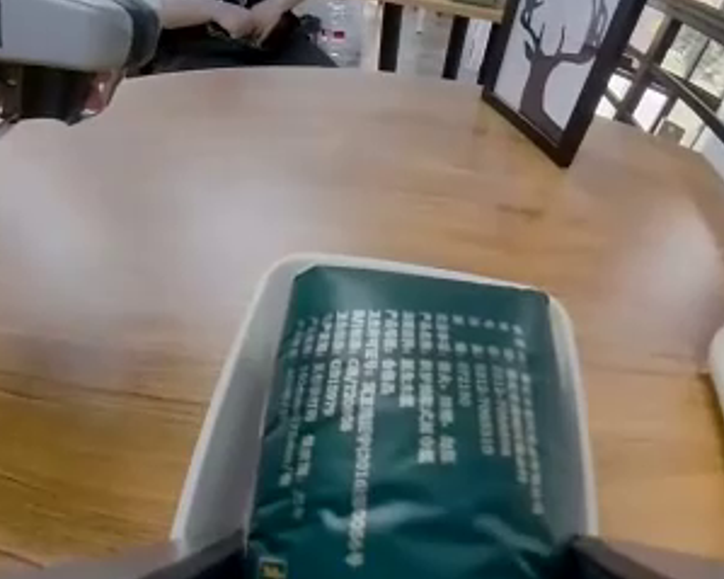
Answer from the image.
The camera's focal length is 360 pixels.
<question>closer one? the surface at (490,558) / the surface at (555,127)</question>
<answer>The surface at (490,558)</answer>
<question>Which is the closer of the two, the surface at (105,459) or the surface at (604,347)?</question>
<answer>The surface at (105,459)</answer>
<question>I'd like the distance from the camera to the surface at (395,505). Measure in inches.</question>
<answer>3.0 in</answer>
